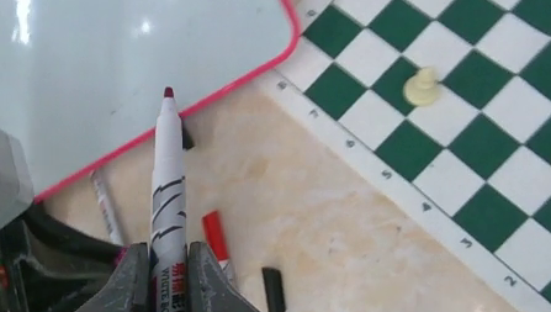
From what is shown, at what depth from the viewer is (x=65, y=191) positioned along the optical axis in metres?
0.461

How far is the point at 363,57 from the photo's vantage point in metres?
0.452

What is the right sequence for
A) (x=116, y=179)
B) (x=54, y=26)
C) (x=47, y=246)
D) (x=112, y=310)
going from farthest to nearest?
(x=116, y=179) → (x=54, y=26) → (x=47, y=246) → (x=112, y=310)

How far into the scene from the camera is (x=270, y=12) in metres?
0.417

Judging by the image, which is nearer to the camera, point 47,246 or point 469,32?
point 47,246

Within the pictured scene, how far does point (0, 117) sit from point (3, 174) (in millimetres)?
222

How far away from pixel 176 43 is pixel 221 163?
105 millimetres

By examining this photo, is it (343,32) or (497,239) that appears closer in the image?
(497,239)

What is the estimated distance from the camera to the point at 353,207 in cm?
42.5

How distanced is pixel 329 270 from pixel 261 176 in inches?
3.58

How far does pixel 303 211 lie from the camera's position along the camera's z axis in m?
0.429

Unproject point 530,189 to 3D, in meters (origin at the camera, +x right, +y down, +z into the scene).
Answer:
(0.178, 0.024, 0.411)

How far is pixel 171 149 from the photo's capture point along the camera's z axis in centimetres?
15.6

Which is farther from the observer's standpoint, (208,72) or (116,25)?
(208,72)

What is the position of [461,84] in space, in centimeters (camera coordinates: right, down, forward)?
(13.8, -5.4, 43.5)

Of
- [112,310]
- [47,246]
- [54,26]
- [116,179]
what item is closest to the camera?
[112,310]

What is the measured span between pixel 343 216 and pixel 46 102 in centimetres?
25.0

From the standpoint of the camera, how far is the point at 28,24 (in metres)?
0.373

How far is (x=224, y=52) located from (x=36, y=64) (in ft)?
0.481

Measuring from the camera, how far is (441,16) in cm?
45.0

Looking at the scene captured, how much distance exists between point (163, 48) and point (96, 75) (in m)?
0.056

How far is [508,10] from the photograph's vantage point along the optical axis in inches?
17.48

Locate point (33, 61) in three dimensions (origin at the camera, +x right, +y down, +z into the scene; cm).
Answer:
(-18.4, -7.3, 38.6)
